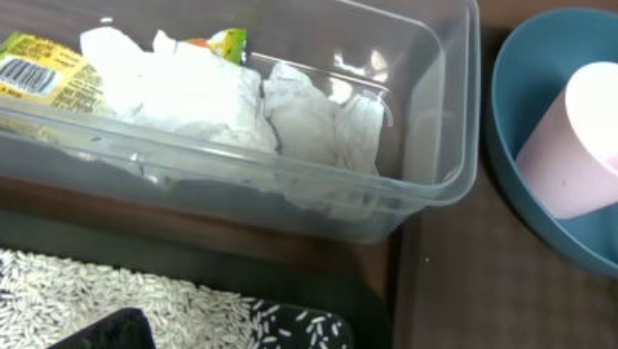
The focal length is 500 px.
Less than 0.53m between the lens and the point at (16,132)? yep
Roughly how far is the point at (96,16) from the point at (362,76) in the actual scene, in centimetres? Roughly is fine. about 17cm
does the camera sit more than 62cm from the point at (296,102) nope
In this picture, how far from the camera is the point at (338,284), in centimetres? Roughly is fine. about 25cm
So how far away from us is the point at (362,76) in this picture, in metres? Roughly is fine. about 0.33m
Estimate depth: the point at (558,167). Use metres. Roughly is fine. about 0.26m
